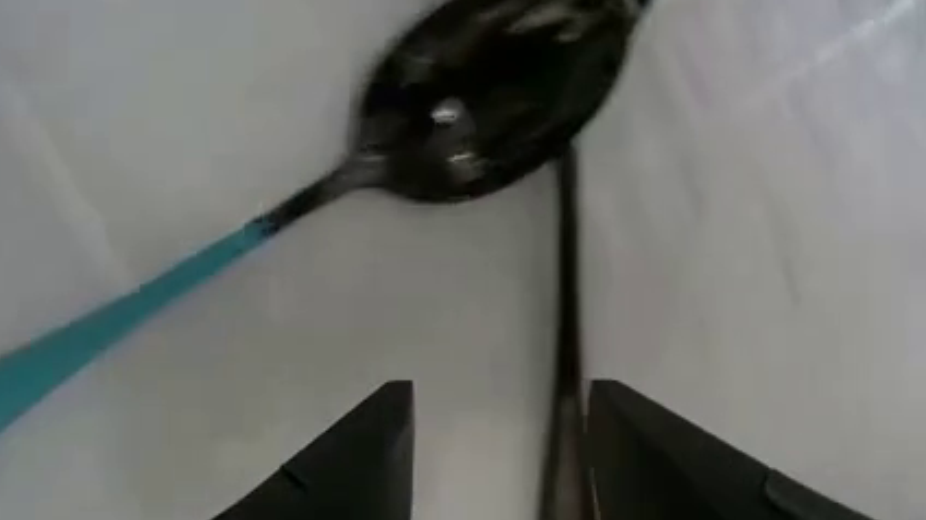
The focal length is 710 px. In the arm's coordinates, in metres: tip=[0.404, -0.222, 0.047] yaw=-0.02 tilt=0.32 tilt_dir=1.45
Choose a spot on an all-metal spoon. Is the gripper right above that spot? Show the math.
All-metal spoon: pixel (568, 411)
Going straight down, the gripper lands at: (496, 376)
Gap right in the image ≈ 0.015 m
Gap up in the image ≈ -0.009 m
Image right, in the arm's axes = (cos(yaw), sin(yaw)) = (cos(-0.02), sin(-0.02)) = (1.000, -0.020)
Image up, in the arm's axes = (-sin(yaw), cos(yaw)) = (0.020, 1.000)
Move = gap right × image right + gap up × image up = 0.015 × (1.000, -0.020) + (-0.009) × (0.020, 1.000) = (0.015, -0.009) m
Target = tip + move = (0.404, -0.222) + (0.015, -0.009) = (0.419, -0.231) m
Length of the move = √(0.015² + (-0.009)²) = 0.017 m
Lined up (within 0.02 m)? 0.017 < 0.02, so yes
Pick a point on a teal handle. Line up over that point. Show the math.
Teal handle: pixel (79, 339)
Going straight down, the gripper lands at: (496, 376)
Gap right in the image ≈ -0.086 m
Gap up in the image ≈ 0.007 m
Image right, in the arm's axes = (cos(yaw), sin(yaw)) = (cos(-0.02), sin(-0.02)) = (1.000, -0.020)
Image up, in the arm's axes = (-sin(yaw), cos(yaw)) = (0.020, 1.000)
Move = gap right × image right + gap up × image up = -0.086 × (1.000, -0.020) + 0.007 × (0.020, 1.000) = (-0.086, 0.009) m
Target = tip + move = (0.404, -0.222) + (-0.086, 0.009) = (0.318, -0.213) m
Length of the move = √((-0.086)² + 0.009²) = 0.086 m
Lined up already (within 0.02 m)? 0.086 ≥ 0.02, so no
